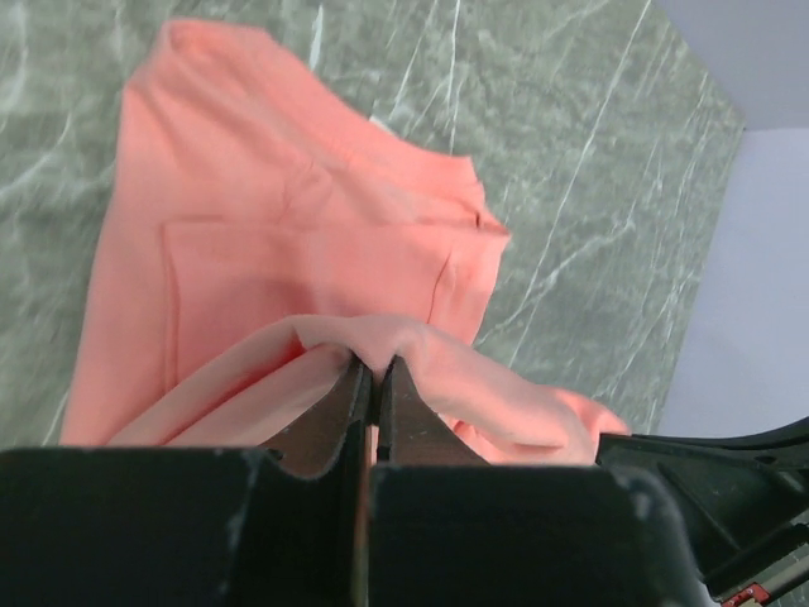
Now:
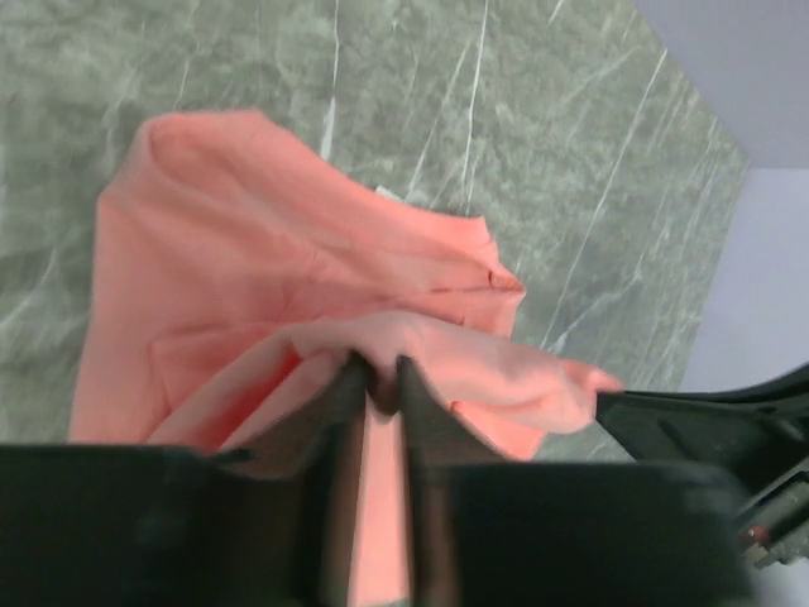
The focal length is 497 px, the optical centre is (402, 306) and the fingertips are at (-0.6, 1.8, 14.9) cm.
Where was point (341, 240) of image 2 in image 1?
[337, 159]
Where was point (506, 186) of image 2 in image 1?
[491, 113]
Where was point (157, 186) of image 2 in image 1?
[174, 78]
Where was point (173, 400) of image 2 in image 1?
[181, 283]
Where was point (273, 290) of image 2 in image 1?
[274, 193]
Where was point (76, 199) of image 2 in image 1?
[88, 69]
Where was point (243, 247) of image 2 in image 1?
[247, 145]
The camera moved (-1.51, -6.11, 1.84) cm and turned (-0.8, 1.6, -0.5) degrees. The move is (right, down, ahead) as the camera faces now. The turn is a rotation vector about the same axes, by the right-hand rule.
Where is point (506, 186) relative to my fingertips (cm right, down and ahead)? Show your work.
Same point in image 1: (491, 113)
Lens distortion: small
Corrected for the turn = (491, 113) rotated by (0.8, -1.6, 0.5) degrees = (479, 107)
Shift in y = 107 - 186 = -79 px
Pixels from centre = 107 - 306 = -199 px
Depth = (focal length * move down - pixels from centre * move ahead) / shift = (497 * (-6.11) - (-199) * 1.84) / (-79) = (-3036.67 - (-366.16)) / (-79) = -2670.51 / (-79) = 33.8 cm
Right of the camera = (x - centre x) * depth / focal length = (506 - 402) * 33.8 / 497 = 7.1 cm
Down from the camera = (y - centre y) * depth / focal length = (186 - 306) * 33.8 / 497 = -8.2 cm
From the fingertips = (right, down, depth) - fingertips = (7.1, -8.2, 33.8) - (-0.6, 1.8, 14.9) = (7.7, -10.0, 18.9) cm
Between the fingers? no
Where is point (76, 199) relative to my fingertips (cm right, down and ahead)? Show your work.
Same point in image 1: (88, 69)
Lens distortion: small
Corrected for the turn = (88, 69) rotated by (0.8, -1.6, 0.5) degrees = (68, 53)
Shift in y = 53 - 199 = -146 px
Pixels from centre = 53 - 306 = -253 px
Depth = (focal length * move down - pixels from centre * move ahead) / shift = (497 * (-6.11) - (-253) * 1.84) / (-146) = (-3036.67 - (-465.52)) / (-146) = -2571.15 / (-146) = 17.6 cm
Right of the camera: about -11.7 cm
Down from the camera: about -3.9 cm
From the fingertips = (right, down, depth) - fingertips = (-11.7, -3.9, 17.6) - (-0.6, 1.8, 14.9) = (-11.1, -5.7, 2.7) cm
Between the fingers? no
